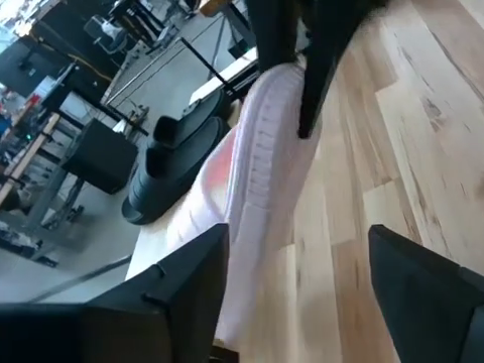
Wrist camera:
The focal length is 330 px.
Compute the depth of the black slide at (167, 170) in camera coordinates. (Unit: centimetres) -> 51.7
Which way is the black slide at (167, 170) from the fingertips, left or right, and how far? (Unit: centimetres) Use signs: + is right. -> -18.0
